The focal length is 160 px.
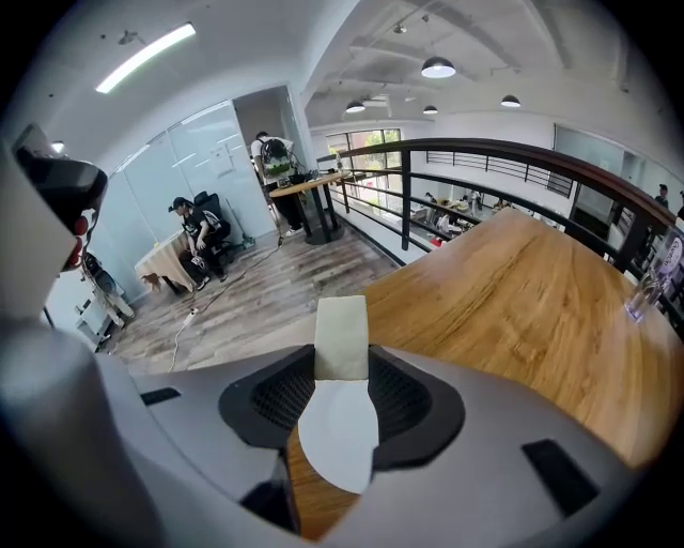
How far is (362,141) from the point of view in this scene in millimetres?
5052

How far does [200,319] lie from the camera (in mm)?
1354

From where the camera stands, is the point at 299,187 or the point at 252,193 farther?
the point at 252,193

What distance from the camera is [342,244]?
1873 mm

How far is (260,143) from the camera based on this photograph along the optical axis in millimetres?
1570

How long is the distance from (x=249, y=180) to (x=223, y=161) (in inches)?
20.45

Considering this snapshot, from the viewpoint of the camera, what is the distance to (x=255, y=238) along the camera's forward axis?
2.695m

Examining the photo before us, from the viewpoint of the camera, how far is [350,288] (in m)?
1.314

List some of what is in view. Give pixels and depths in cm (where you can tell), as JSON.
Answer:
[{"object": "plate", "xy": [340, 443]}, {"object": "food", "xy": [343, 336], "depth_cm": 10.6}]

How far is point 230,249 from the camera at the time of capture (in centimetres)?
248.0

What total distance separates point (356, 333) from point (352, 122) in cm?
651.4

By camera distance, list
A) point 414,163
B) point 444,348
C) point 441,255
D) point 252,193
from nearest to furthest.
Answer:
1. point 444,348
2. point 441,255
3. point 252,193
4. point 414,163

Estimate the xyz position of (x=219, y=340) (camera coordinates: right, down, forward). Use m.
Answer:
(-1.047, 0.602, 1.125)

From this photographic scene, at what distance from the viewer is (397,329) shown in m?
0.202

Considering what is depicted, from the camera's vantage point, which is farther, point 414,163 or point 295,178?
point 414,163

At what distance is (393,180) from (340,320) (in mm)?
7224

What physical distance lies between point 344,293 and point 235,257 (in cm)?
202.1

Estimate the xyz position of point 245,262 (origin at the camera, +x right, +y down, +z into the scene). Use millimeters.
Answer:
(-1361, -107, 2075)
